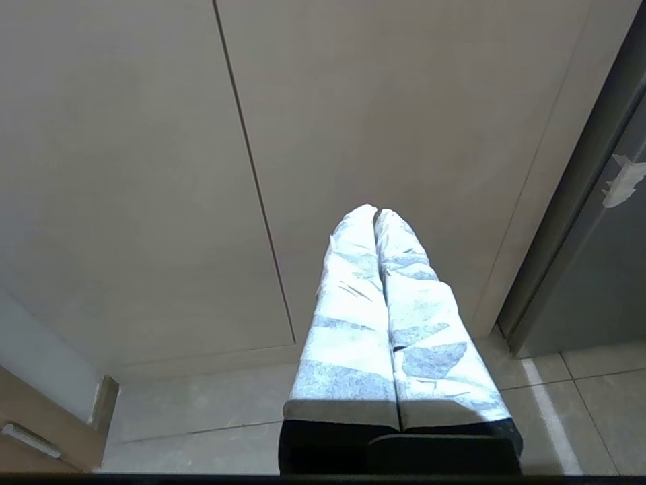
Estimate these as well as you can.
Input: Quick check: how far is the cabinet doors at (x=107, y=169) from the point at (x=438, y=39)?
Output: 0.512 m
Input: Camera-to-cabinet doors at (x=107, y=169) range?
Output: 0.678 m
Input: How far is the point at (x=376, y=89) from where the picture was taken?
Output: 0.605 m
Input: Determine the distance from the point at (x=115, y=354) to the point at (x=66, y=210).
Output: 0.537 m
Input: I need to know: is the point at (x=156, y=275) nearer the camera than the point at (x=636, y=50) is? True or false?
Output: False
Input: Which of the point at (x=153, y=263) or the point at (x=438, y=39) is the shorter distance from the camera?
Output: The point at (x=438, y=39)
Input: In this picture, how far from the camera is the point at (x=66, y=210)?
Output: 0.736 m
